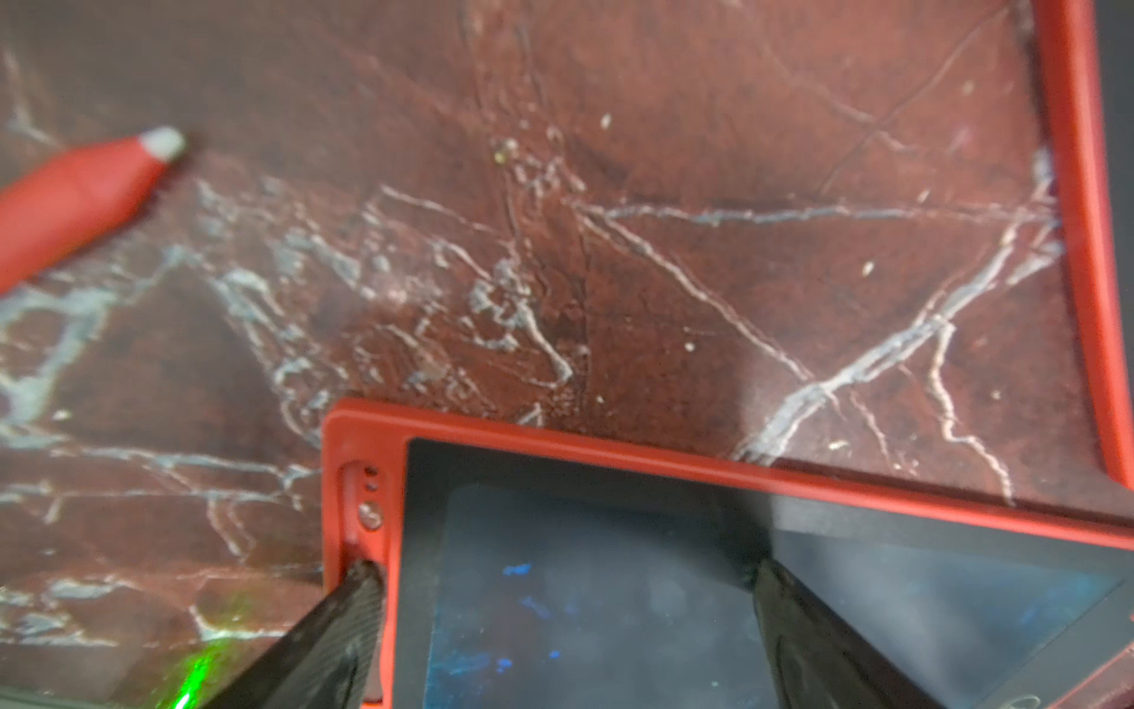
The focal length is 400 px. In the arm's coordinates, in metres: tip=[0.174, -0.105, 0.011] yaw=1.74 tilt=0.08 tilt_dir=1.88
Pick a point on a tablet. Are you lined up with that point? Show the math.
Tablet: pixel (582, 522)
Where the gripper would land: (566, 577)
Error right in the image ≈ 0.004 m
Error up in the image ≈ 0.020 m
Image right, in the arm's axes = (cos(yaw), sin(yaw)) = (cos(1.74), sin(1.74)) = (-0.168, 0.986)
Image up, in the arm's axes = (-sin(yaw), cos(yaw)) = (-0.986, -0.168)
Move = error right × image right + error up × image up = 0.004 × (-0.168, 0.986) + 0.020 × (-0.986, -0.168) = (-0.020, 0.001) m
New position = tip + move = (0.174, -0.105) + (-0.020, 0.001) = (0.154, -0.104) m
Length of the move = √((-0.020)² + 0.001²) = 0.02002 m
Lined up (within 0.02 m)? 0.02002 ≥ 0.02, so no
